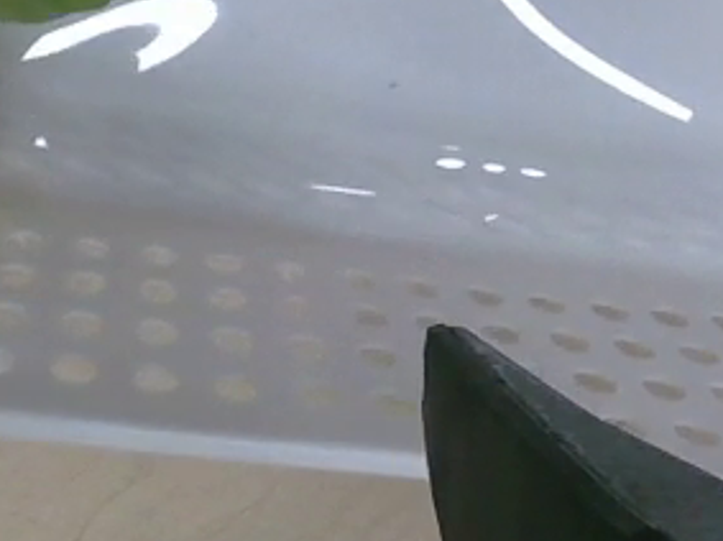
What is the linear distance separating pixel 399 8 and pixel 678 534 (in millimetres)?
181

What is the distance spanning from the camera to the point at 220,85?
0.249 m

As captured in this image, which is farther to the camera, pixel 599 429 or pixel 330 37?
pixel 330 37

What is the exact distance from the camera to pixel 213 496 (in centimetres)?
30.2

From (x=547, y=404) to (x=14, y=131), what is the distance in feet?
0.556

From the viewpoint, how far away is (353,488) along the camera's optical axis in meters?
0.308

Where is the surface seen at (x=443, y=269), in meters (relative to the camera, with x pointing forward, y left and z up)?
(0.268, -0.018, 0.001)

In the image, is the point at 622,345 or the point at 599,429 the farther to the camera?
the point at 622,345

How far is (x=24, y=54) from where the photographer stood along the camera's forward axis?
237mm

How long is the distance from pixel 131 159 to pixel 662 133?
4.97 inches

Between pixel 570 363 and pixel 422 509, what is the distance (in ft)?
0.312

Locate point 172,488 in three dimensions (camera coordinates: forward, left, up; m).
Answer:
(0.299, 0.052, -0.058)

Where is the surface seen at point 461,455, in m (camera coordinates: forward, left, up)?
(0.131, -0.011, -0.021)

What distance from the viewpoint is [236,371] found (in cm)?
20.9

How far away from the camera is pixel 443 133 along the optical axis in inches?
10.37

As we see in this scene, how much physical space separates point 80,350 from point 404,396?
0.202 ft

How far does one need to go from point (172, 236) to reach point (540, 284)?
87 mm

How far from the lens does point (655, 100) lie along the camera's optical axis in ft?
0.879

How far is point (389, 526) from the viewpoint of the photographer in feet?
1.032

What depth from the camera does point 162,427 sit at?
0.626 ft
